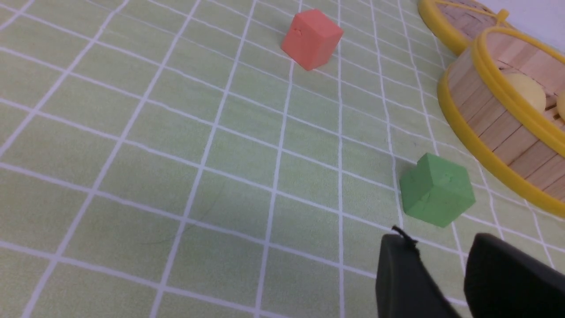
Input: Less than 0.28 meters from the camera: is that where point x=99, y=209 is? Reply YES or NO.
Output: YES.
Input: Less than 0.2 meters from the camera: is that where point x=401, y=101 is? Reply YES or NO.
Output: NO.
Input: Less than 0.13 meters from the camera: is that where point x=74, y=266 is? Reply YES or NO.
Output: NO.
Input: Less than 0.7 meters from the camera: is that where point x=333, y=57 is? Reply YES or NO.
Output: YES.
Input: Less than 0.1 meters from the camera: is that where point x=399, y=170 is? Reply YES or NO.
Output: NO.
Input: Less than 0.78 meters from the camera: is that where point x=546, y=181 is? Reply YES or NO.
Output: YES.
